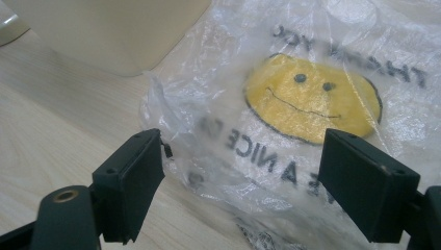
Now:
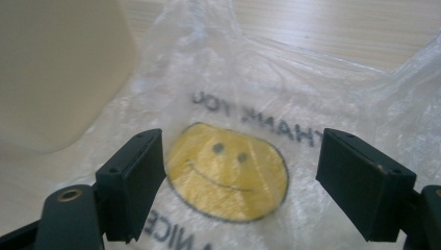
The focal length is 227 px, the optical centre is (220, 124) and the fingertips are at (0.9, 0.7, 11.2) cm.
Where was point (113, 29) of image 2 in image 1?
out of view
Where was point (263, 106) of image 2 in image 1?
[349, 42]
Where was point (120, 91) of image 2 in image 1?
[201, 17]
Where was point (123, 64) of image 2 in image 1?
out of view
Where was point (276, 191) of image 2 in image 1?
[367, 118]
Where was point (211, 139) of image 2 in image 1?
[292, 69]
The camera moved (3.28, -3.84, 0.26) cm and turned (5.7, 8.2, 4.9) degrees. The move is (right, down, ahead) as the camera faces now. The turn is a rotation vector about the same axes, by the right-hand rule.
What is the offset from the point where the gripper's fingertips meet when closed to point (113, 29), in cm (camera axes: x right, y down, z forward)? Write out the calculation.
In image 1: out of view, so can't triangulate
Estimated depth ≈ 19.7 cm
Right of the camera = (x - centre x) × depth / focal length = (113 - 220) × 19.7 / 227 = -9.3 cm
Down from the camera = (y - centre y) × depth / focal length = (29 - 124) × 19.7 / 227 = -8.2 cm
Offset = (right, down, depth) - fingertips = (-9.3, -8.2, 19.7) - (0.9, 0.7, 11.2) = (-10.2, -8.9, 8.5) cm
Would closing now pinch that exact spot? no
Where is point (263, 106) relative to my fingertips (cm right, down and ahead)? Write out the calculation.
In image 1: (349, 42)
Lens distortion: small
Without the rotation = (349, 42) rotated by (-5.7, -8.2, -4.9) degrees = (300, 63)
Shift in y = 63 - 106 = -43 px
Pixels from centre = 63 - 124 = -61 px
Depth = (focal length × move down - pixels from centre × move ahead) / shift = (227 × (-3.84) - (-61) × 0.26) / (-43) = (-871.68 - (-15.86)) / (-43) = -855.82 / (-43) = 19.9 cm
Right of the camera = (x - centre x) × depth / focal length = (263 - 220) × 19.9 / 227 = 3.8 cm
Down from the camera = (y - centre y) × depth / focal length = (106 - 124) × 19.9 / 227 = -1.6 cm
Offset = (right, down, depth) - fingertips = (3.8, -1.6, 19.9) - (0.9, 0.7, 11.2) = (2.9, -2.3, 8.7) cm
Would closing now pinch that exact spot? no
